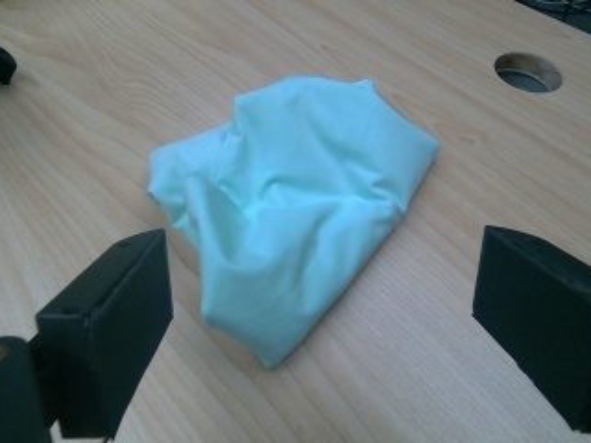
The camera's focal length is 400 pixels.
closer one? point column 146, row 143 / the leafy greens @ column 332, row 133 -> I can't see the leafy greens here.
